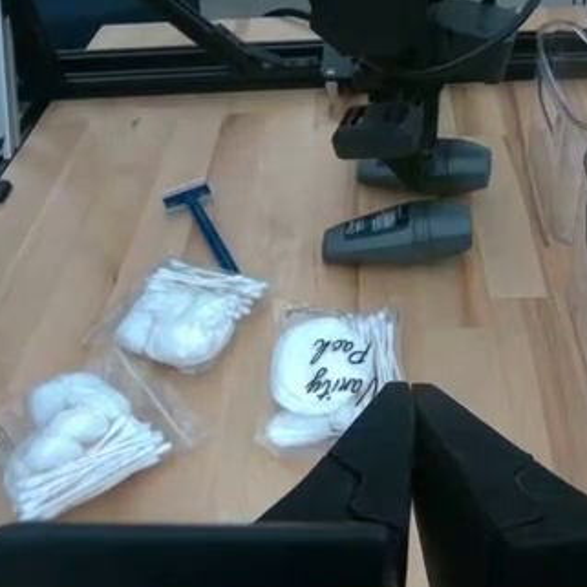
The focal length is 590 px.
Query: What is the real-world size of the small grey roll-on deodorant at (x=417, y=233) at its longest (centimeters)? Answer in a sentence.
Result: Based on the photo, the length of the small grey roll-on deodorant at (x=417, y=233) is estimated at 10.6 centimeters.
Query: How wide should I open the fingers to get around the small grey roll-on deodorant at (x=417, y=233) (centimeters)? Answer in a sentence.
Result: The small grey roll-on deodorant at (x=417, y=233) has a width of 4.1 centimeters.
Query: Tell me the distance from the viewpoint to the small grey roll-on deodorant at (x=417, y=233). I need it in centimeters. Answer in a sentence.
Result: The range from the camera to the small grey roll-on deodorant at (x=417, y=233) is 41.8 centimeters.
